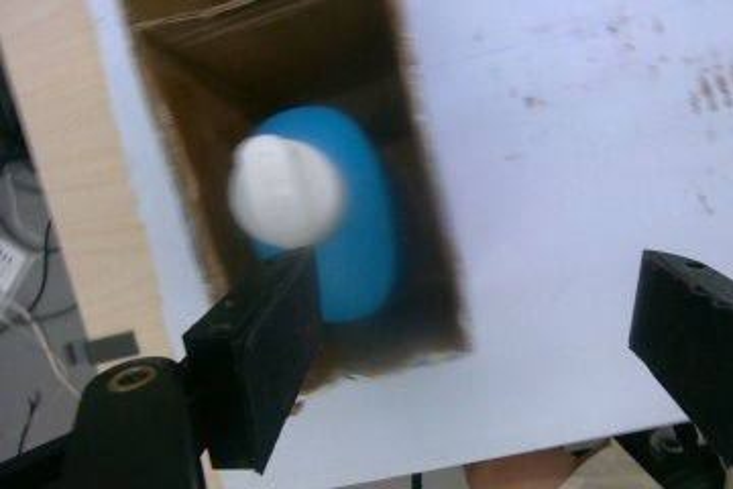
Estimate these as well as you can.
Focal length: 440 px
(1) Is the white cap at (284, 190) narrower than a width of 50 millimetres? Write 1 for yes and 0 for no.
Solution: 1
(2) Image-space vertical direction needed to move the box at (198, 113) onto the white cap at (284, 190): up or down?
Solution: down
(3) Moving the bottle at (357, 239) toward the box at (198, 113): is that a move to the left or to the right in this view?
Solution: left
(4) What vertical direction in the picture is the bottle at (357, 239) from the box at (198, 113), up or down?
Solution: down
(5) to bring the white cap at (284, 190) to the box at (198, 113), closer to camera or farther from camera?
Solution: farther
